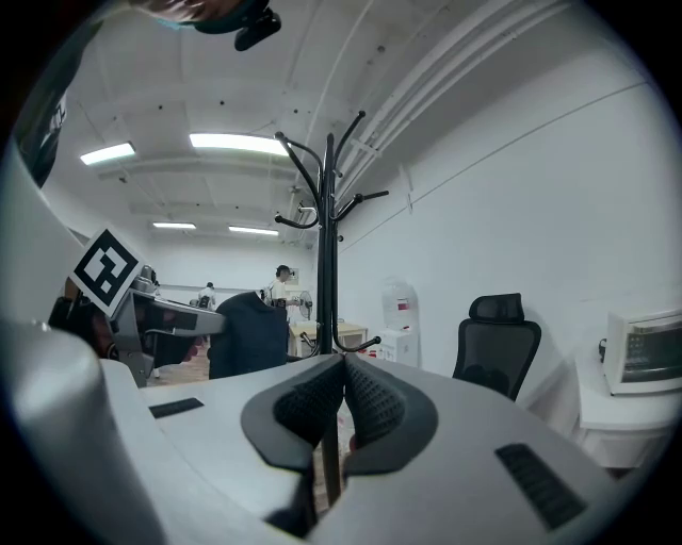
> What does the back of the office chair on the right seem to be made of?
It seems to be made of black mesh fabric.
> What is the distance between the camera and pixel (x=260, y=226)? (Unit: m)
4.55 m
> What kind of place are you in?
You are in a white-walled indoor workspace with strip lights on the ceiling.
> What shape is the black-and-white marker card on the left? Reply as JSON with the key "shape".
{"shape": "square"}
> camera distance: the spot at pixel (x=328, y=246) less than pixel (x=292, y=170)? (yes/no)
yes
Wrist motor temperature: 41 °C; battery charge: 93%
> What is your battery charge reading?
93%
